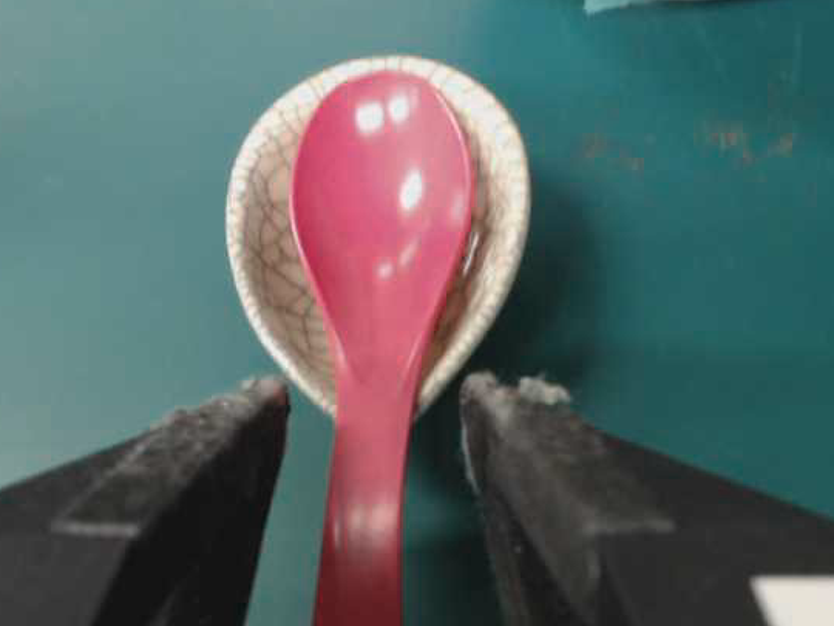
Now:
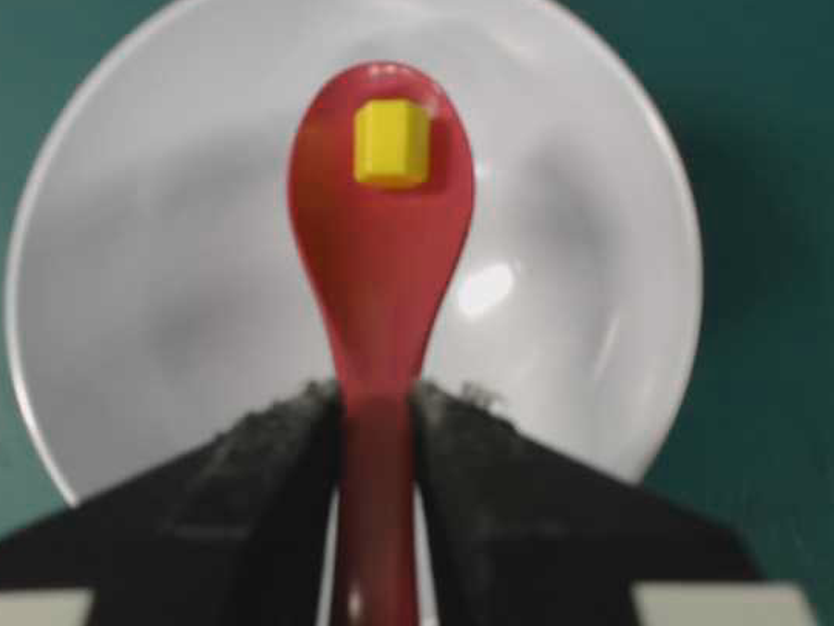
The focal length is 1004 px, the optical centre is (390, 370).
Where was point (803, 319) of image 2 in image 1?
out of view
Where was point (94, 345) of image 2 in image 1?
out of view
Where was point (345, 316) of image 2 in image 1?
moved
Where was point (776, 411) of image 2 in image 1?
out of view
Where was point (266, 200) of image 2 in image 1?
out of view
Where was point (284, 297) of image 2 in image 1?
out of view
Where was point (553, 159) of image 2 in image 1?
out of view
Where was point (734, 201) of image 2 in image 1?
out of view
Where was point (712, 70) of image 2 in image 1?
out of view
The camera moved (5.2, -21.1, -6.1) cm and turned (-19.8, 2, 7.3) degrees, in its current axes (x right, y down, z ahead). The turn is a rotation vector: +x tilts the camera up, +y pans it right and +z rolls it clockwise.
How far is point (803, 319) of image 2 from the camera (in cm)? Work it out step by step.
In image 1: out of view, so can't triangulate
Depth by eye ≈ 26.3 cm
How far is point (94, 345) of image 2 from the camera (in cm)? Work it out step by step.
In image 1: out of view, so can't triangulate
Depth by eye ≈ 23.6 cm
